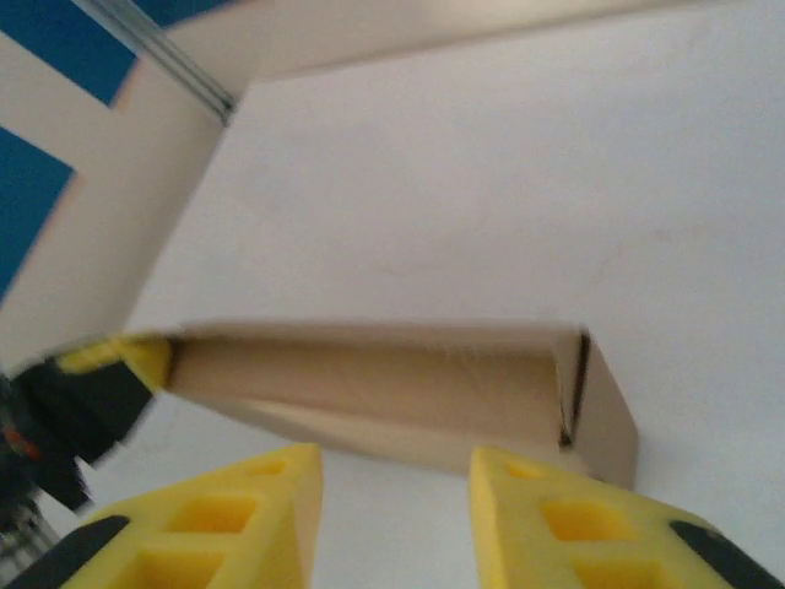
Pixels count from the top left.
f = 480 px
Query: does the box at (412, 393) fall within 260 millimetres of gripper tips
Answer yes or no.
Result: yes
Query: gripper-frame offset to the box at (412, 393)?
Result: 8 millimetres to the right / 72 millimetres down / 114 millimetres forward
